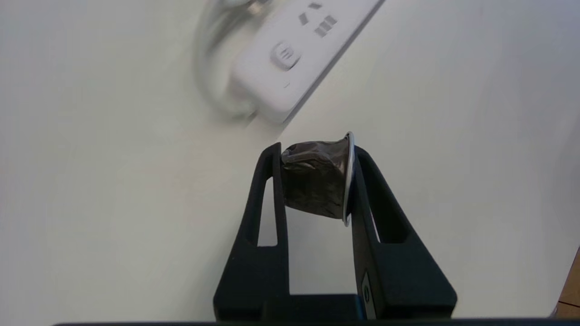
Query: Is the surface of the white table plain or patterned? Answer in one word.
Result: Plain
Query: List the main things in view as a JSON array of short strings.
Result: ["black gripper", "coffee capsule", "white power strip", "cable", "white table"]
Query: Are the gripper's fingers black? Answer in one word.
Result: Yes
Query: Report the point-to-point distance between the coffee capsule at (315, 181) and the point at (19, 65). Tell me briefly.
Result: The distance is about 207 millimeters.
